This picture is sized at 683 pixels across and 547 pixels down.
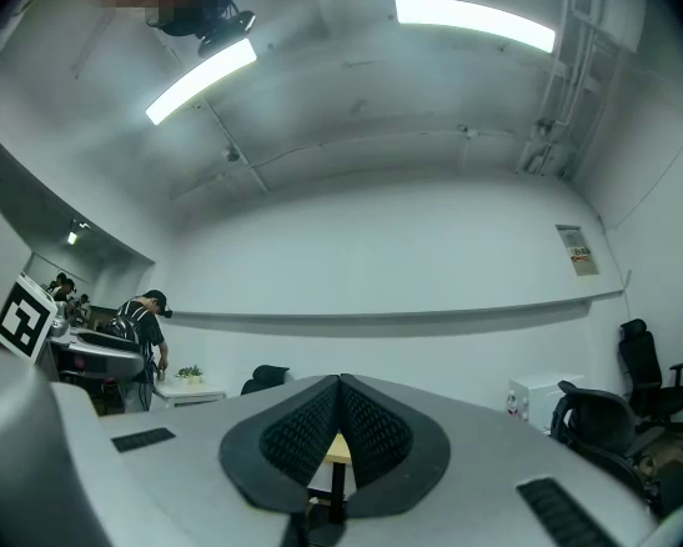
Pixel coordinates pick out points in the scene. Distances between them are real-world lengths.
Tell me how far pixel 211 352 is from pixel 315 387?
7.137 feet

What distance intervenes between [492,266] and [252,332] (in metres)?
2.177

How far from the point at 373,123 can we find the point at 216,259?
7.528 feet

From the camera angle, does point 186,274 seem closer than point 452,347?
No

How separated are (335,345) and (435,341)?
0.780m

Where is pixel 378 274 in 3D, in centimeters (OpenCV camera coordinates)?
(29.5, 0.4, 146.4)

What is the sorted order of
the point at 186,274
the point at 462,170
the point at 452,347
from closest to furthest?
the point at 452,347
the point at 462,170
the point at 186,274

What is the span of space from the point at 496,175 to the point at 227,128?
3027 mm

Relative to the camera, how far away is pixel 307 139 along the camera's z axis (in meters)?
1.780

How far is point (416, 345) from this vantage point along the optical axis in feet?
4.309

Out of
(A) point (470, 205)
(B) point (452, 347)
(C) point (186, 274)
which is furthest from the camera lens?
(C) point (186, 274)

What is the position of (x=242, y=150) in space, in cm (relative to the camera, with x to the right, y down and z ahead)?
(-112.0, -142.6, 181.0)

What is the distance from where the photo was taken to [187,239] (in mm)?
2387

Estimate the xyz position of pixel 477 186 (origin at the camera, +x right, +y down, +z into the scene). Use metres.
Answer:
(1.441, -0.934, 1.667)

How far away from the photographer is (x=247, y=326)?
1.680 m

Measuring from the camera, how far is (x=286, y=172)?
6.929 ft

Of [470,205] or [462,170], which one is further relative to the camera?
[462,170]

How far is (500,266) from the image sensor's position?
1262mm

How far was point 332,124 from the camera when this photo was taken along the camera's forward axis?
5.462ft

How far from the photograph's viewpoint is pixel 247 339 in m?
1.621

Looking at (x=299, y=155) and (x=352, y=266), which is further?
(x=299, y=155)

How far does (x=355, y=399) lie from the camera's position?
0.089 meters

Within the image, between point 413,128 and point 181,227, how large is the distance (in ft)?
12.000
